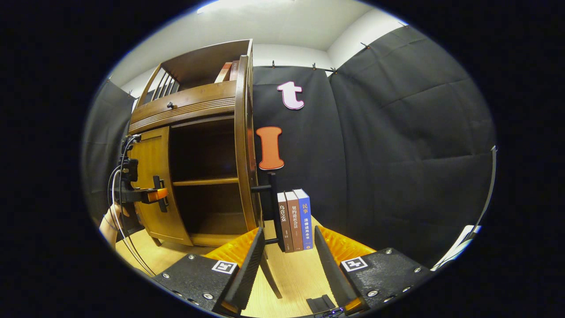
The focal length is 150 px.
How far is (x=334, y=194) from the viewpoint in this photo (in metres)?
0.916

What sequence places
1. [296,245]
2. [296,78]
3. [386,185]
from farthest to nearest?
1. [296,78]
2. [386,185]
3. [296,245]

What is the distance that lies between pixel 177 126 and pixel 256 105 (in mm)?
668

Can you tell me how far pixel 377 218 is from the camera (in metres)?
0.626

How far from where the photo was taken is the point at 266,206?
0.870 meters

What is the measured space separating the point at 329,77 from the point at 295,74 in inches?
12.55

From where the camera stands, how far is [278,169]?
92.2cm

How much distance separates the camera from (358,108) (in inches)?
30.58

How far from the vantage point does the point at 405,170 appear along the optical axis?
0.486 meters

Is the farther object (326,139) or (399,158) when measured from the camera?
(326,139)

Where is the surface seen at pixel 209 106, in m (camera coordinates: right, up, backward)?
(-0.238, 0.201, -0.369)

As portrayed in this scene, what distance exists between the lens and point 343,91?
89.0 centimetres

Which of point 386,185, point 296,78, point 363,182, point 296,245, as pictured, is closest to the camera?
point 296,245

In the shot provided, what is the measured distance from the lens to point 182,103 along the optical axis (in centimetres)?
35.3

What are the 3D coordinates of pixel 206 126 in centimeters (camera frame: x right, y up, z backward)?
(-28.6, 14.8, -45.0)

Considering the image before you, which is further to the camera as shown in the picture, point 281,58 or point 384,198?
point 281,58

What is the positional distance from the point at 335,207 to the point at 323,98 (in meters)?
0.929

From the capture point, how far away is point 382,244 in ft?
1.749

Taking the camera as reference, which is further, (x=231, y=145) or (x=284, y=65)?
(x=284, y=65)

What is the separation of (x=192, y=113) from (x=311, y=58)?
4.601 ft

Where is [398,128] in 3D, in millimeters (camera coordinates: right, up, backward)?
(571, 189, -511)

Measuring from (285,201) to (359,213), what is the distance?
63.8 centimetres

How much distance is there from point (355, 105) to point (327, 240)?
0.966 meters
